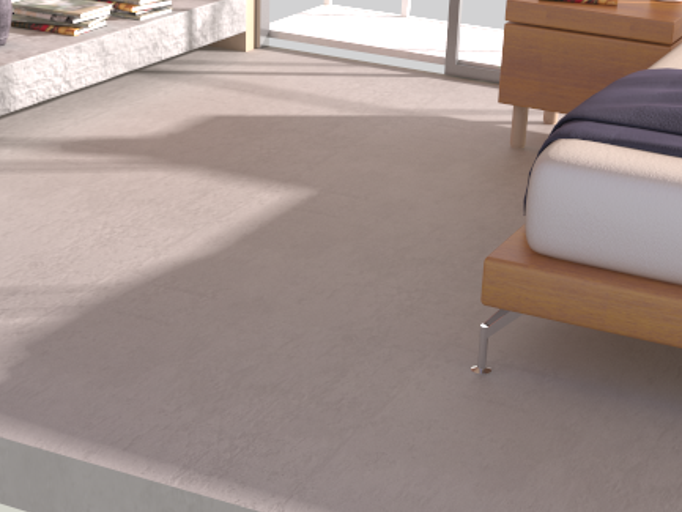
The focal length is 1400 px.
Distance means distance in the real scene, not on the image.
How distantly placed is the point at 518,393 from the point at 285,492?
2.45 feet

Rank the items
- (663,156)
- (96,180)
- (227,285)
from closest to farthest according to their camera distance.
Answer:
(663,156)
(227,285)
(96,180)

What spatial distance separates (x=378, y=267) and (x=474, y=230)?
0.47 meters

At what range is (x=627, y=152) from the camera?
338cm

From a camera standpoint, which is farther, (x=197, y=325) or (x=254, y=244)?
(x=254, y=244)

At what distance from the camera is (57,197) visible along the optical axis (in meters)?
4.62

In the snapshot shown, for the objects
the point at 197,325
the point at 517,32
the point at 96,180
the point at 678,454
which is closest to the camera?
the point at 678,454

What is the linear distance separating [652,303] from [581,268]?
205 millimetres

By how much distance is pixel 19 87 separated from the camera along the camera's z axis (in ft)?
17.1

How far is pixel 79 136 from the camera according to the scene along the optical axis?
528 cm

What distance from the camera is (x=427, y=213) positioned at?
4630 millimetres

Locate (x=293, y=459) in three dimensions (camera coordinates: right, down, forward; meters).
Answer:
(-0.10, 0.45, 3.06)

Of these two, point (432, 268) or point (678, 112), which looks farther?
point (432, 268)

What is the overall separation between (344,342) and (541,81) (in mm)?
1920

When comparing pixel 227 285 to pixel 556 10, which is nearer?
pixel 227 285

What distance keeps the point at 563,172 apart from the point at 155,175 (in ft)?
6.42

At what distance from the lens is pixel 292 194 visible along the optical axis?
4751 millimetres

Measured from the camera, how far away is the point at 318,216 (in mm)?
4557

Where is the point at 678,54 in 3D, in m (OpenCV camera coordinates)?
(1.07, -0.64, 4.43)

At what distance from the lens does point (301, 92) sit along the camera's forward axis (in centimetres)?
602

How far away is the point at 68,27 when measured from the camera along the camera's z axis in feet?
18.4

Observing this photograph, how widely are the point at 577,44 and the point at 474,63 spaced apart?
1303 mm

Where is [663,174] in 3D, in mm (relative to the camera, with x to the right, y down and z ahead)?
(752, -191, 3238)
